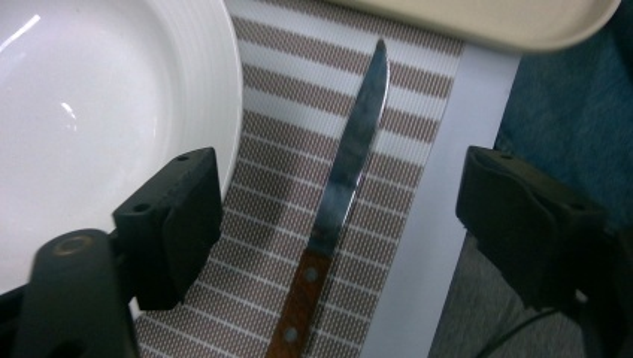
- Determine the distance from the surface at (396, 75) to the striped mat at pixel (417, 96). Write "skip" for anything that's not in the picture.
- 0.6 in
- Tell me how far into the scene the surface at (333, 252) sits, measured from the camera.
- 6.0 in
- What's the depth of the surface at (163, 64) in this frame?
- 6.2 in
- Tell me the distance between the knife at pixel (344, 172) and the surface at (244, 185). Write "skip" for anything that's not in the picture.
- 2.0 in
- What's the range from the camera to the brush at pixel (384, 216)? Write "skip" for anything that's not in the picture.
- skip
